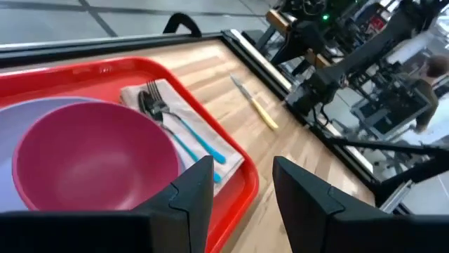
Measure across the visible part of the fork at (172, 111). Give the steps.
Real span ≈ 19.7 cm
Edge pixels: (146, 84), (220, 163)
Span in the image = √((220 − 146)² + (163 − 84)²) = 108 px
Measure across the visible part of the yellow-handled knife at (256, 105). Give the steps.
Real span ≈ 21.0 cm
Edge pixels: (231, 74), (275, 129)
Span in the image = √((275 − 231)² + (129 − 74)²) = 70 px
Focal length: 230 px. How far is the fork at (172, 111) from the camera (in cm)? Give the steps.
Distance from the camera = focal length × real span ÷ span in the image = 230 × 19.7 ÷ 108 = 42.0 cm
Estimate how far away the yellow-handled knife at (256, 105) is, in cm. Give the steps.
Distance from the camera = focal length × real span ÷ span in the image = 230 × 21.0 ÷ 70 = 69.0 cm
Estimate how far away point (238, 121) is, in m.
0.554
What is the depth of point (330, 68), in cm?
68.0
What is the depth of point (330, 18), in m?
0.459
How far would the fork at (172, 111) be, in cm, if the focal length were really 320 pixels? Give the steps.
Distance from the camera = focal length × real span ÷ span in the image = 320 × 19.7 ÷ 108 = 58.4 cm
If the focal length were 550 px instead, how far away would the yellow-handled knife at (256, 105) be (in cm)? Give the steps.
Distance from the camera = focal length × real span ÷ span in the image = 550 × 21.0 ÷ 70 = 165.0 cm
